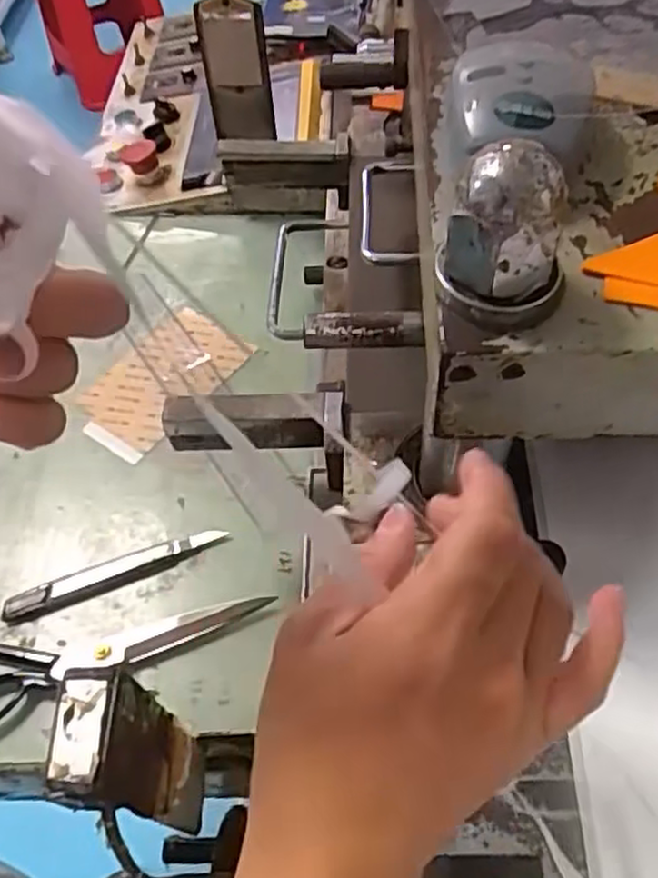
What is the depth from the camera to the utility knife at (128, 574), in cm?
54.4
